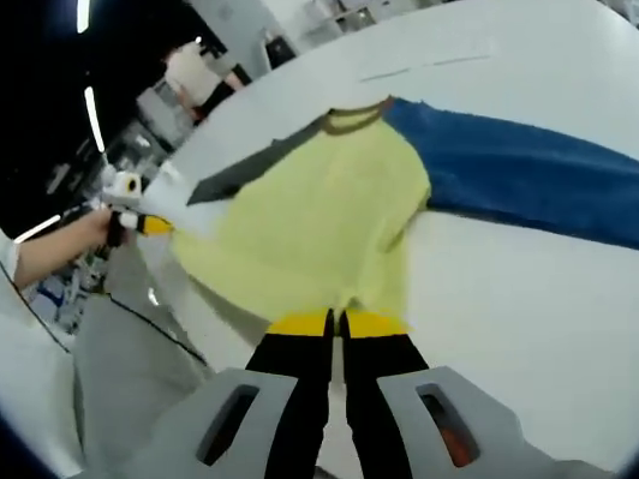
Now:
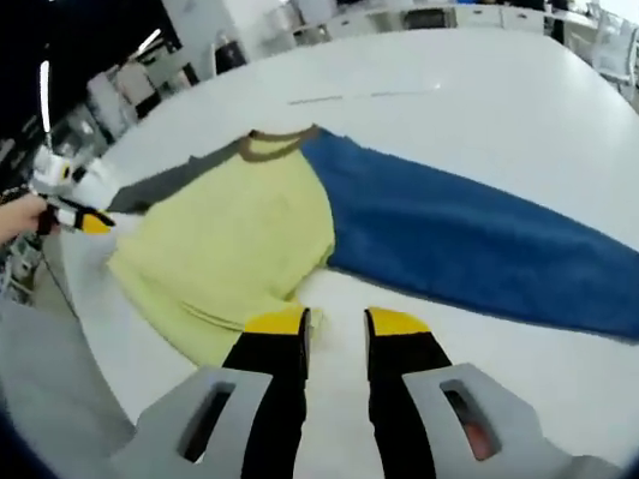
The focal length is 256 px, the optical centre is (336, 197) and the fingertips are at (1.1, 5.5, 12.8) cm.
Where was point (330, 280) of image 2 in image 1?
[432, 220]
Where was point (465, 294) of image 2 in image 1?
[546, 219]
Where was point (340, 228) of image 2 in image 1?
[433, 178]
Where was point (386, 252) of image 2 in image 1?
[477, 191]
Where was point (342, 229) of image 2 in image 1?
[436, 178]
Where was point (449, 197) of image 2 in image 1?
[520, 142]
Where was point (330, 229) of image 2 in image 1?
[425, 180]
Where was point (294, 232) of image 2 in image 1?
[393, 186]
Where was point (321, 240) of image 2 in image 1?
[419, 188]
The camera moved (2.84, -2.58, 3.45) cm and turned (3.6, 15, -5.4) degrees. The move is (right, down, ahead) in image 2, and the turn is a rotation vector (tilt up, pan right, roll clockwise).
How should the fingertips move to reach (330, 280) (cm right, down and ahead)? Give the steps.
Same point in image 1: (432, 220)
Lens distortion: small
Corrected for the turn = (432, 220) rotated by (-3.6, -15, 5.4) degrees = (358, 240)
Parallax in y = 240 - 280 = -40 px
Pixels from centre = 240 - 197 = 43 px
Depth = (focal length × move down - pixels from centre × move ahead) / parallax = (256 × (-2.58) - 43 × 3.45) / (-40) = (-660.48 - 148.35) / (-40) = -808.83 / (-40) = 20.2 cm
Right of the camera ≈ -0.4 cm
Down from the camera ≈ 6.8 cm
From the fingertips = (right, down, depth) - fingertips = (-0.4, 6.8, 20.2) - (1.1, 5.5, 12.8) = (-1.5, 1.3, 7.4) cm
Between the fingers? no
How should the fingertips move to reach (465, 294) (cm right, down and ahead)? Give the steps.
Same point in image 1: (546, 219)
Lens distortion: too large to triangulate
Estimated depth ≈ 15.1 cm
Right of the camera ≈ 8.9 cm
Down from the camera ≈ 6.7 cm
From the fingertips = (right, down, depth) - fingertips = (8.9, 6.7, 15.1) - (1.1, 5.5, 12.8) = (7.8, 1.2, 2.3) cm
Between the fingers? no
